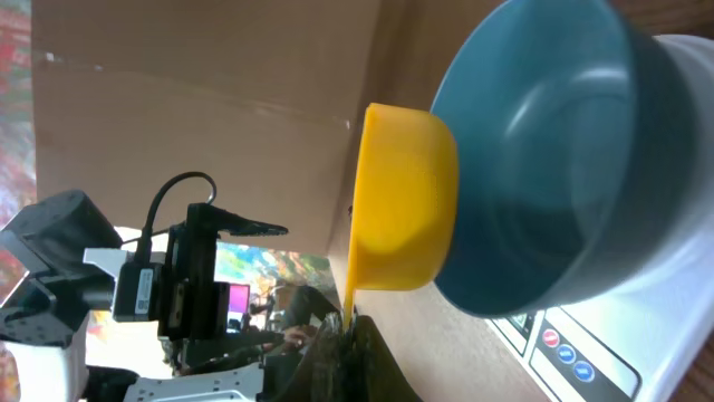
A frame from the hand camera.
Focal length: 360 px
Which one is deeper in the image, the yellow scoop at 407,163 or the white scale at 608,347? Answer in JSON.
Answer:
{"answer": "white scale"}
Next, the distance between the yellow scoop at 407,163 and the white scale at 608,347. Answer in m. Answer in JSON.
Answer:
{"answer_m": 0.180}
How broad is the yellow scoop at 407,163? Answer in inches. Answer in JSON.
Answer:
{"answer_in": 1.1}
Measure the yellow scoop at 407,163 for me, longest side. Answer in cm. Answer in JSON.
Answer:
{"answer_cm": 5.5}
